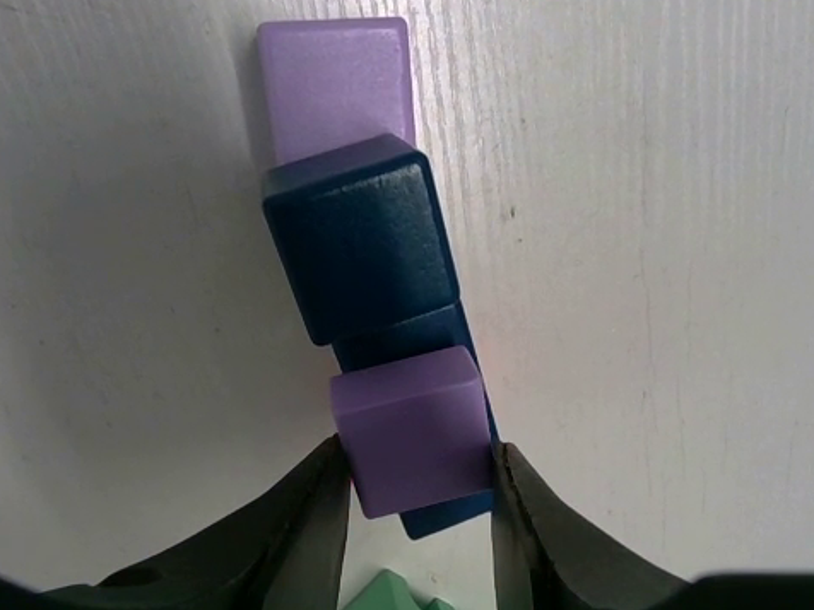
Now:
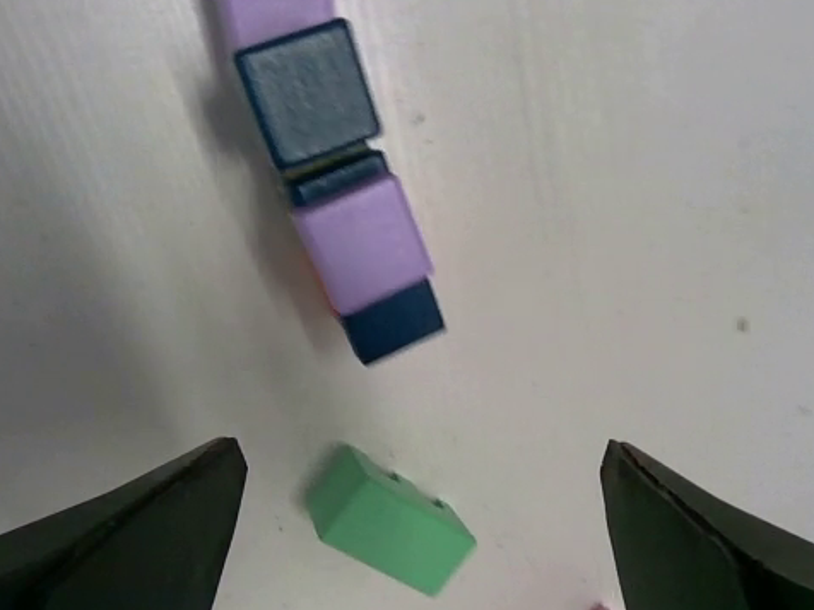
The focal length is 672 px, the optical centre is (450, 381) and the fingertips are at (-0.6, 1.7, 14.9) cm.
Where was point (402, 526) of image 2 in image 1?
out of view
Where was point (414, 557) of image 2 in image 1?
out of view
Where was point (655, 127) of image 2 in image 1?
[810, 225]
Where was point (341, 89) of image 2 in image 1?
[409, 246]
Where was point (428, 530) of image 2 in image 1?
out of view
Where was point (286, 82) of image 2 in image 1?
[334, 242]
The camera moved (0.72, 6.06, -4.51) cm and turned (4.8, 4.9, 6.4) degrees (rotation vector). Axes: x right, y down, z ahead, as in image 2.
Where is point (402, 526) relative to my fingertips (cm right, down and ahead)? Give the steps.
Match in image 1: out of view, so can't triangulate
Depth: about 25.2 cm
Right of the camera = (x - centre x) * depth / focal length = (402 - 450) * 25.2 / 672 = -1.8 cm
Down from the camera = (y - centre y) * depth / focal length = (526 - 381) * 25.2 / 672 = 5.4 cm
Offset = (right, down, depth) - fingertips = (-1.8, 5.4, 25.2) - (-0.6, 1.7, 14.9) = (-1.2, 3.7, 10.3) cm
If I closed now, would that point be between the fingertips? no
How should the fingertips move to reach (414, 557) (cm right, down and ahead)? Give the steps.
Match in image 1: out of view, so can't triangulate
Depth: about 25.8 cm
Right of the camera = (x - centre x) * depth / focal length = (414 - 450) * 25.8 / 672 = -1.4 cm
Down from the camera = (y - centre y) * depth / focal length = (557 - 381) * 25.8 / 672 = 6.8 cm
Offset = (right, down, depth) - fingertips = (-1.4, 6.8, 25.8) - (-0.6, 1.7, 14.9) = (-0.8, 5.1, 10.9) cm
If I closed now, would that point be between the fingertips? no
